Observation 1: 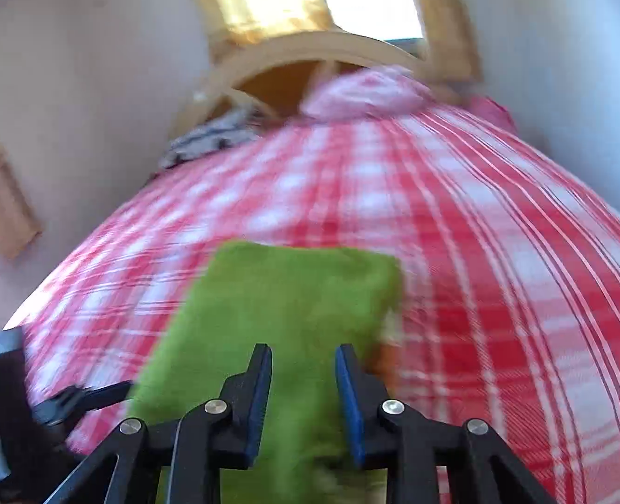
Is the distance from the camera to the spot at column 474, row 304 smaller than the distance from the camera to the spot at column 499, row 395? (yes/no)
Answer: no
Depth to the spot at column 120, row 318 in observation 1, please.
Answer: roughly 341 mm
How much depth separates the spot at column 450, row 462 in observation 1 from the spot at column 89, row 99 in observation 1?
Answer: roughly 1423 mm
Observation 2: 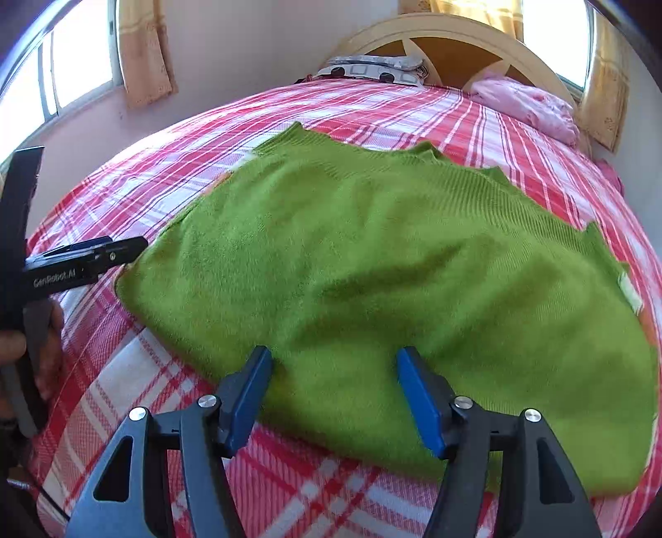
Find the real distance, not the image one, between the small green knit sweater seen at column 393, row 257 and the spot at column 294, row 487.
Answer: roughly 121 mm
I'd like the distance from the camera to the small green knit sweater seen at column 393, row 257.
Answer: roughly 132 mm
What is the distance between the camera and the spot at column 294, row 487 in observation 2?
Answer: roughly 79 mm
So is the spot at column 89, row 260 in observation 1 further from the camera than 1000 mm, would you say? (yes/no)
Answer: no
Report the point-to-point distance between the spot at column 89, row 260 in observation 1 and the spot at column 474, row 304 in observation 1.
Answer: roughly 822 mm
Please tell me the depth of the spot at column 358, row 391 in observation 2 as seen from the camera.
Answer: roughly 100 mm
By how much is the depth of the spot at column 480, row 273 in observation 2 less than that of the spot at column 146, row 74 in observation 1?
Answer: 1361 mm
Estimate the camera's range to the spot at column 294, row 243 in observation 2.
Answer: roughly 144 mm
